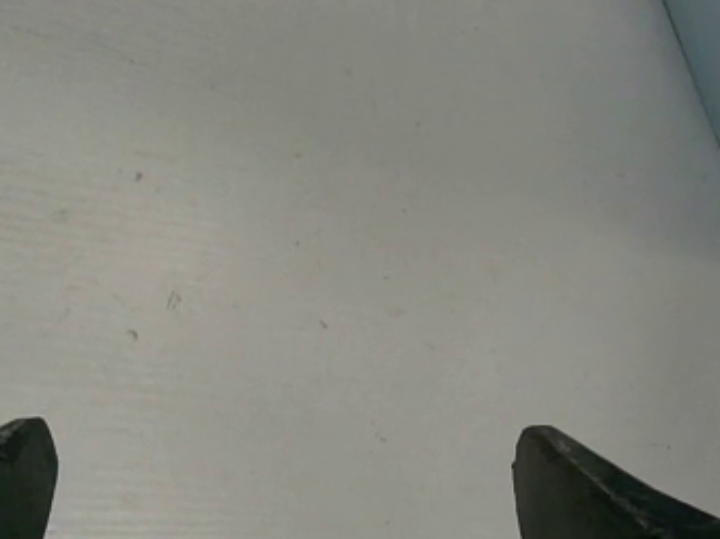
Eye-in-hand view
- I'd like to know how much farther point x=583, y=241 is than point x=188, y=224 from where the camera is.
A. 7.2 centimeters B. 24.6 centimeters C. 13.3 centimeters
- C.
- Depth of point x=263, y=162 from the viewer?
A. 52.3 centimeters B. 32.8 centimeters
- B.
- How far is point x=387, y=516 beyond point x=213, y=520 as seen from the camera?
A. 5.0 centimeters B. 29.6 centimeters C. 9.0 centimeters D. 16.3 centimeters
- A.
- What margin of depth does point x=327, y=46 have over point x=121, y=428?
A. 2.9 centimeters B. 0.6 centimeters C. 1.4 centimeters D. 6.1 centimeters
- D.
- Judging from the image, how far is point x=263, y=162 from point x=121, y=428?
A. 21.7 centimeters B. 11.4 centimeters C. 41.2 centimeters D. 6.0 centimeters
- B.
